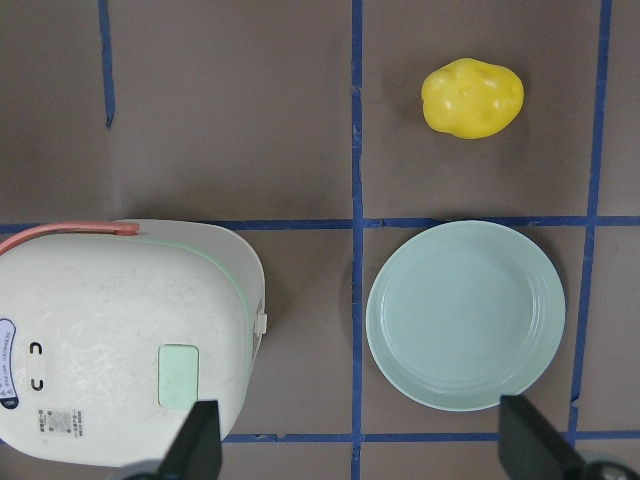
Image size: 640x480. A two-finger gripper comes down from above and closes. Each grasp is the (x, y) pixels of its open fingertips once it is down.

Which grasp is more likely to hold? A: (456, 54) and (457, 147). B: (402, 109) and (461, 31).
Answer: A

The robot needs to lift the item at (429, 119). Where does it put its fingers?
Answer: [[464, 149], [470, 51]]

